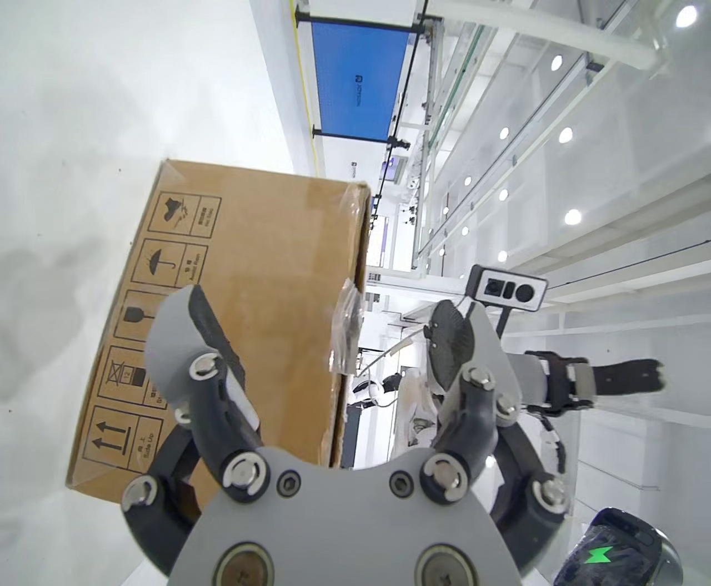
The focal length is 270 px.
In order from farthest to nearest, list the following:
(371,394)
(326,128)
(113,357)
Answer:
(326,128)
(371,394)
(113,357)

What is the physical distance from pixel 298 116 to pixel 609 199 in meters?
4.16

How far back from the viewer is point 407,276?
7.04 meters

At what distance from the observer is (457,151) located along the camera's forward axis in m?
6.32

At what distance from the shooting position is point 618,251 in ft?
11.95

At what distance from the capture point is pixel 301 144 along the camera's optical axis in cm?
314.8

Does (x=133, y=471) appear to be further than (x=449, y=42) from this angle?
No

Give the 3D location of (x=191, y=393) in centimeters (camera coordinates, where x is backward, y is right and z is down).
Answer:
(-7.7, -4.5, 2.7)

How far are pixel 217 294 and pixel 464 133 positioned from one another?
7.50 meters

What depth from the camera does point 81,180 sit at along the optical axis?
0.14 meters

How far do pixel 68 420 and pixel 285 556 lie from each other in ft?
0.59

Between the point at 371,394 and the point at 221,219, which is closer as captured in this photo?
the point at 221,219

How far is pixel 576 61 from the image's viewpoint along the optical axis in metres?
2.82

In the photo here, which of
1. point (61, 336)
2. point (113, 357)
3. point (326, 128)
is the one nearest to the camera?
point (61, 336)

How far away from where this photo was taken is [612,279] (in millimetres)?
3638

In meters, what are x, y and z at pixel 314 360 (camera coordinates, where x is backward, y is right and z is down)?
(-0.160, -0.019, 0.036)

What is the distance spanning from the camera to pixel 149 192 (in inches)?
7.54

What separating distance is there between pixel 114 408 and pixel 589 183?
5.34 m

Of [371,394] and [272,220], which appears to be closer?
[272,220]

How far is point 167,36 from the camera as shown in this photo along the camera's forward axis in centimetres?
17.6

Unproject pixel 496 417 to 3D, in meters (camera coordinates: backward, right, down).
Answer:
(-0.077, 0.045, 0.034)

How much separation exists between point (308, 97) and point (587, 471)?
6992 millimetres

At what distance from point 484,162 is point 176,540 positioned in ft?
22.99
